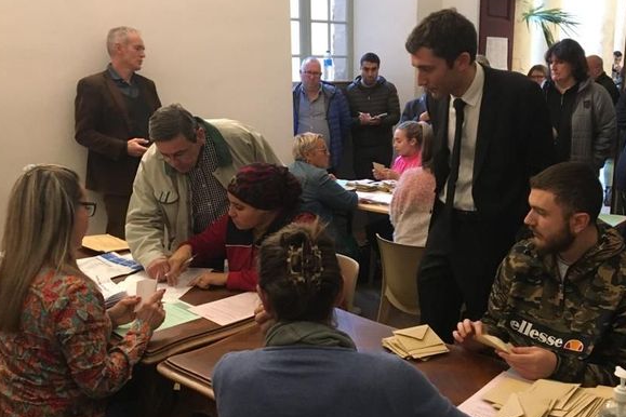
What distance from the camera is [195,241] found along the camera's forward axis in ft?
8.12

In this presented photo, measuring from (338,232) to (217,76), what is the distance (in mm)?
1644

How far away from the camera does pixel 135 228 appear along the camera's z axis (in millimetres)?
2476

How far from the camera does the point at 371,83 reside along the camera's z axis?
5816mm

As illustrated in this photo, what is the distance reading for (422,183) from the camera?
3.24 m

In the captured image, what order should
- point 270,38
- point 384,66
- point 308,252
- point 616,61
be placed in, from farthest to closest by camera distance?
point 616,61 > point 384,66 > point 270,38 > point 308,252

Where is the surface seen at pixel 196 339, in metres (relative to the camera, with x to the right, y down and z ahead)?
(-0.34, 0.39, 1.81)

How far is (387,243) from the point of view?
298 cm

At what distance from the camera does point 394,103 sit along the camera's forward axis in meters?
5.85

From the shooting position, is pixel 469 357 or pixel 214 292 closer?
pixel 469 357

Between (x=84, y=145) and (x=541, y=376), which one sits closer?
(x=541, y=376)

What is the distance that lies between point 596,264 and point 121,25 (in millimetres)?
3431

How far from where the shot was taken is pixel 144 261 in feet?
7.78

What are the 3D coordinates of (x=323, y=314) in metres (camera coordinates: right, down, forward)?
(0.02, 0.20, 1.16)

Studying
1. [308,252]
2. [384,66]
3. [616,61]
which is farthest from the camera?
[616,61]

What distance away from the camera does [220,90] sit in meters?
4.62

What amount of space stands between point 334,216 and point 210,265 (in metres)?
1.49

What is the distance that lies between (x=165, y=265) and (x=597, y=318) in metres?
1.49

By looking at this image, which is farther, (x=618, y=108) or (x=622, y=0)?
(x=622, y=0)

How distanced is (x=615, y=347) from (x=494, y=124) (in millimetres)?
850

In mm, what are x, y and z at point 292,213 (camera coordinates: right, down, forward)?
(-74, 17, 2217)

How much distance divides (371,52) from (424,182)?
11.7ft

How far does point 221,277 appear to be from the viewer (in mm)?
2228
